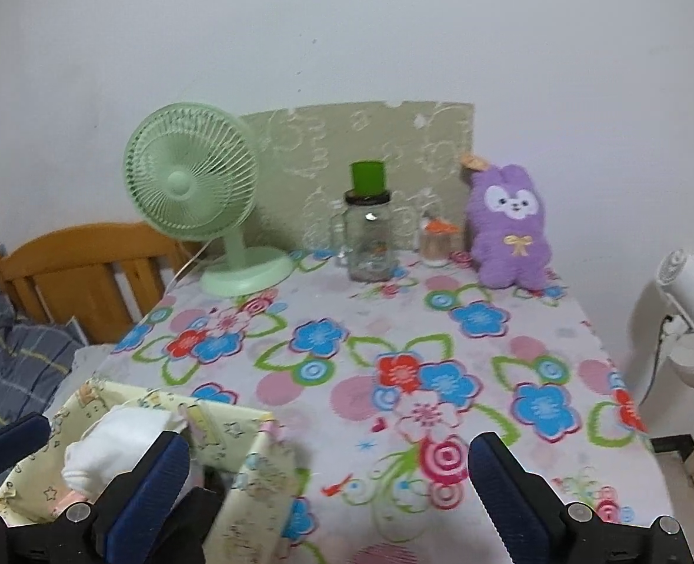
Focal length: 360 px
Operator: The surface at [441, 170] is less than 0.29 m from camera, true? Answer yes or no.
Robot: no
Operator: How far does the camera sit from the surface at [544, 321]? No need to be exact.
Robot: approximately 0.46 m
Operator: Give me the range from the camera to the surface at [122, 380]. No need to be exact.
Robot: approximately 0.40 m
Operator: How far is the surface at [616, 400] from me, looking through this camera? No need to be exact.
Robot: approximately 0.31 m
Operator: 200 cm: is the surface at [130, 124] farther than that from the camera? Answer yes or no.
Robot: no
